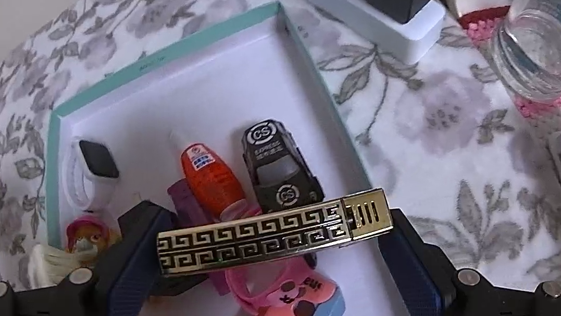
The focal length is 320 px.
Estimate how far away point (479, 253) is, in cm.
15.1
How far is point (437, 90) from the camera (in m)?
0.20
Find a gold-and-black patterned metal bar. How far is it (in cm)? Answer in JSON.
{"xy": [359, 216], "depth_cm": 10.0}
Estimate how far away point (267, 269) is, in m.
0.17
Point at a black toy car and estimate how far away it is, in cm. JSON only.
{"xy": [284, 181], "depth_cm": 16.0}
